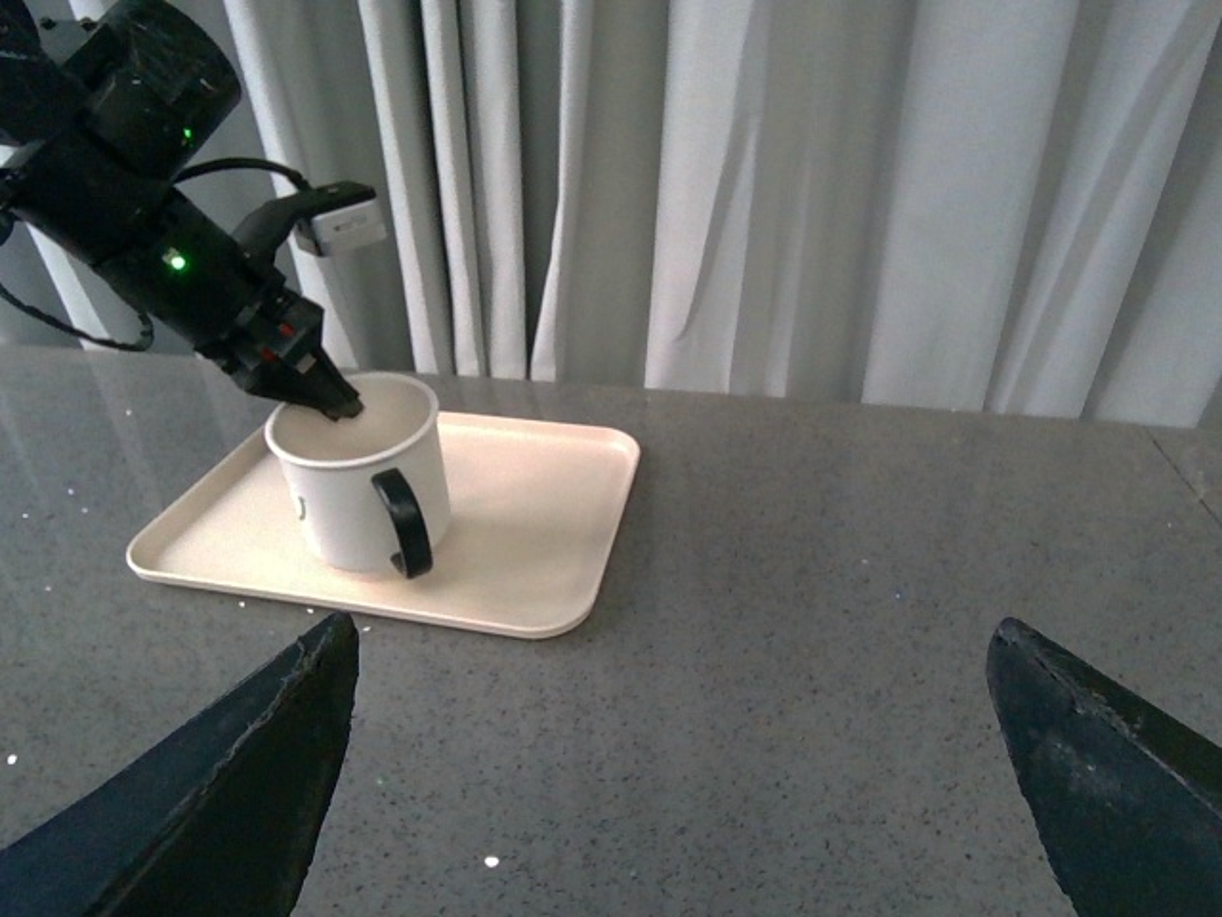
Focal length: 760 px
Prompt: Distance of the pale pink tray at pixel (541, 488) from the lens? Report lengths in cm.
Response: It's roughly 55.8 centimeters from the lens.

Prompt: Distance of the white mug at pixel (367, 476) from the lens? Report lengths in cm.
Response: It's roughly 41.4 centimeters from the lens.

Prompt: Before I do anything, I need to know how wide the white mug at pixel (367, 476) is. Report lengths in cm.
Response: Looks like 9.1 centimeters.

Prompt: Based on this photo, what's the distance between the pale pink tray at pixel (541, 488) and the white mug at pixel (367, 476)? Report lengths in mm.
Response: My estimate is 166 millimeters.

